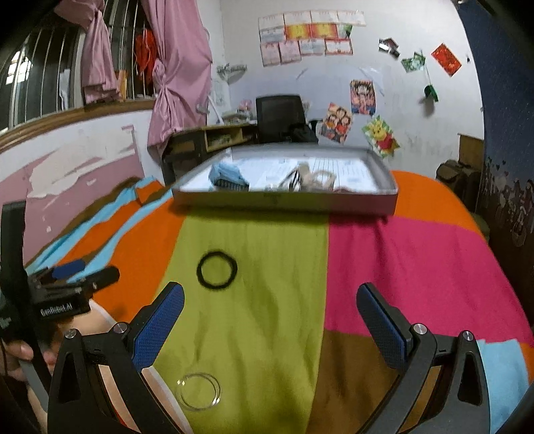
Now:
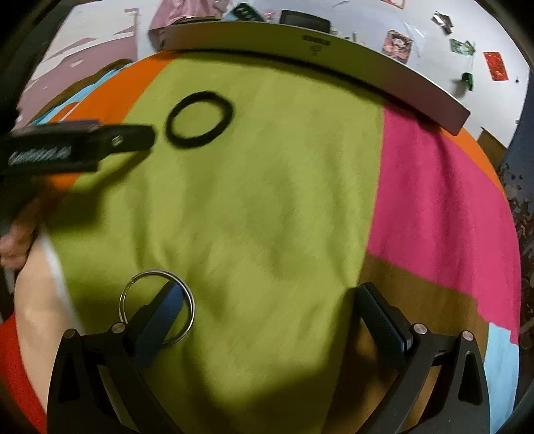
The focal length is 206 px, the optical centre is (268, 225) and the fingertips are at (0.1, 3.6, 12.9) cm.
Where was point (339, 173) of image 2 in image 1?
[300, 289]
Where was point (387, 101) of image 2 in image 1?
[332, 217]
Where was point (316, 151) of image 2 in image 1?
[286, 279]
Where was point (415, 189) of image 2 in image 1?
[352, 282]
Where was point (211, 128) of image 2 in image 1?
[228, 277]
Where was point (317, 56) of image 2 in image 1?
[277, 204]
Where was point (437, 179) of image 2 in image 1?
[373, 265]
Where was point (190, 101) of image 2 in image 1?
[207, 258]
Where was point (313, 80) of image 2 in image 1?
[279, 223]
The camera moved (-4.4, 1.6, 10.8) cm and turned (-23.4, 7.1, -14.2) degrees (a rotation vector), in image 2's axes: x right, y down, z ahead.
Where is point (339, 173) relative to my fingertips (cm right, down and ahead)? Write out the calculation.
Same point in image 1: (300, 289)
Lens distortion: small
Corrected for the turn = (300, 289) rotated by (23.4, -7.1, 14.2) degrees = (268, 206)
Disparity in x = 268 - 339 = -71 px
Pixels from centre = 268 - 268 = 0 px
Depth = (focal length * move right - pixels from centre * move ahead) / disparity = (206 * (-4.4) - 0 * 10.8) / (-71) = (-906.4 - 0) / (-71) = -906.4 / (-71) = 12.8 cm
Right of the camera ~ 4.7 cm
Down from the camera ~ -3.4 cm
Offset = (right, down, depth) - fingertips = (4.7, -3.4, 12.8) - (0.1, 3.6, 12.9) = (4.6, -7.0, -0.1) cm
Would closing now pinch that exact spot? no
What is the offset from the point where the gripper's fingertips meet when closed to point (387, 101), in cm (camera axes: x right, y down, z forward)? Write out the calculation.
Same point in image 1: (332, 217)
Lens distortion: too large to triangulate
Estimated depth ~ 13.9 cm
Right of the camera ~ 10.9 cm
Down from the camera ~ -11.3 cm
Offset = (right, down, depth) - fingertips = (10.9, -11.3, 13.9) - (0.1, 3.6, 12.9) = (10.8, -14.9, 1.0) cm
Would closing now pinch that exact spot? no
